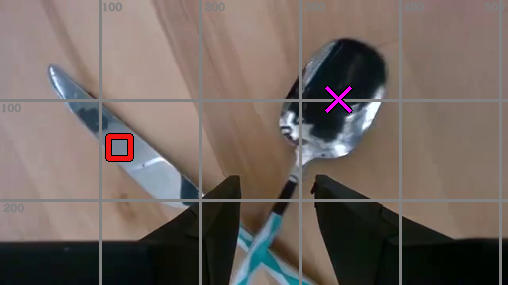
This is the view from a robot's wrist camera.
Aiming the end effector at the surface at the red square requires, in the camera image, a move up.
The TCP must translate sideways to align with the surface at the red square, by 72 mm to the left.
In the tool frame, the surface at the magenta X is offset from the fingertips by 21 mm to the right, 38 mm up and 0 mm forward.
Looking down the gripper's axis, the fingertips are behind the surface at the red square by 12 mm.
